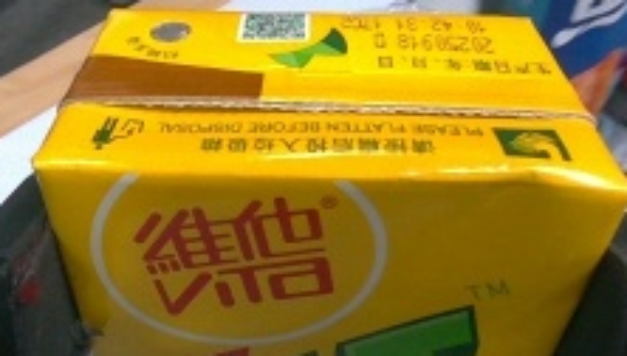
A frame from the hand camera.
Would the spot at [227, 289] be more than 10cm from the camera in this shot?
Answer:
No.
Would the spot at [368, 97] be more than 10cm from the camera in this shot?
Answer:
No.
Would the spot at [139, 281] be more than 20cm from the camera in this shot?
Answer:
No.
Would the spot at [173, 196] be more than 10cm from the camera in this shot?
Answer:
No.
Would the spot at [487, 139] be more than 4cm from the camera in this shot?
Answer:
Yes.
